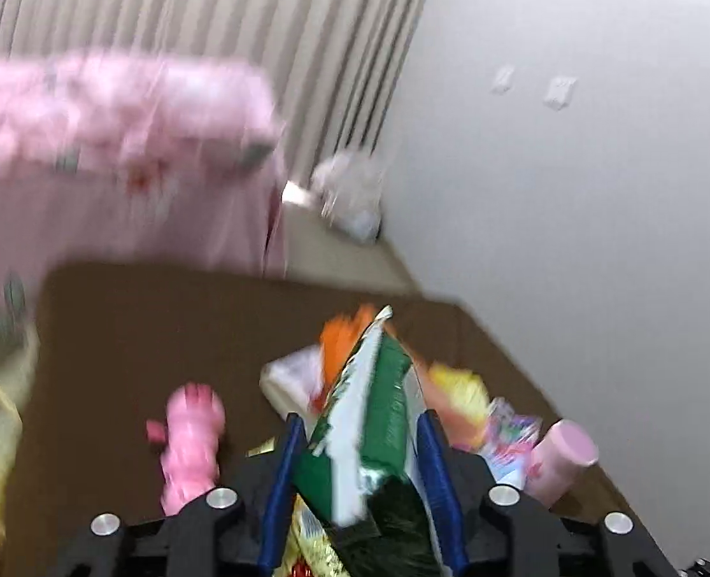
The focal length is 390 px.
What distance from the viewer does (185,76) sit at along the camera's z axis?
0.410 metres

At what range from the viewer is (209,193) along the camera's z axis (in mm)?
458

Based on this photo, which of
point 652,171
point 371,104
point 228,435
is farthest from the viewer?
point 371,104

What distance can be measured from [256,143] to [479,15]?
1495 mm

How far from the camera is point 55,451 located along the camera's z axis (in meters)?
0.172

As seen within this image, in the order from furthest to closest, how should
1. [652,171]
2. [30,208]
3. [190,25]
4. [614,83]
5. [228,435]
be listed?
[190,25], [614,83], [652,171], [30,208], [228,435]

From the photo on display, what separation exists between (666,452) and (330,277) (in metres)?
1.293

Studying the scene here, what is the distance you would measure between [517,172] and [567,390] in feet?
2.172

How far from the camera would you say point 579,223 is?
0.860m

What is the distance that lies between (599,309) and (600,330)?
0.161 feet

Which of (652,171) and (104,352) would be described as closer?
(104,352)

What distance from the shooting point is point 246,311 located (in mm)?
375

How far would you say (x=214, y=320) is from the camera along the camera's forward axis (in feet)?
1.133

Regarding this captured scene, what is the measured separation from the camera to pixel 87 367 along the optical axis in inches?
9.34

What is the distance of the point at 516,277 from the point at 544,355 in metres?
0.254

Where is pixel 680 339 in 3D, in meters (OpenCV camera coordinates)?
(0.641, 0.079, 0.567)

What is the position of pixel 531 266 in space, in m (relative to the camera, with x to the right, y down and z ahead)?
(0.491, -0.070, 1.016)

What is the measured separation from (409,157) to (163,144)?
5.097ft

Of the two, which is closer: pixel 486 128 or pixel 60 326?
pixel 60 326

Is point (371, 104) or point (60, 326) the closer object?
point (60, 326)

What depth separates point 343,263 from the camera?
1.704m

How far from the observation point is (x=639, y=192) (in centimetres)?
68.8

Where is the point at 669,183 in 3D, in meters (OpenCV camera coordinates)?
(0.661, -0.246, 0.610)
